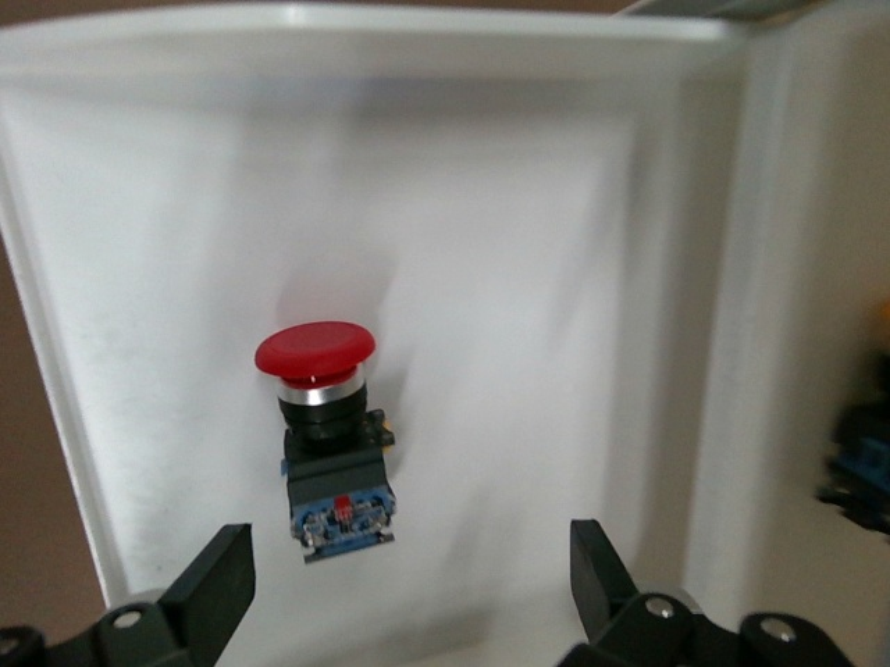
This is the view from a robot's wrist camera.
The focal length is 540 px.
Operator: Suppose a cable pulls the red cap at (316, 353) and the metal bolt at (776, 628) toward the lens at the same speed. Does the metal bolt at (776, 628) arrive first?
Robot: yes
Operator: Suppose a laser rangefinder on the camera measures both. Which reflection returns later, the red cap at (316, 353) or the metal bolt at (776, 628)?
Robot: the red cap
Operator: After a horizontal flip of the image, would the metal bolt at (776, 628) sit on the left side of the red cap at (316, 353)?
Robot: yes
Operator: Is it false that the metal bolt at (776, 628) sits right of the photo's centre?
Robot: no
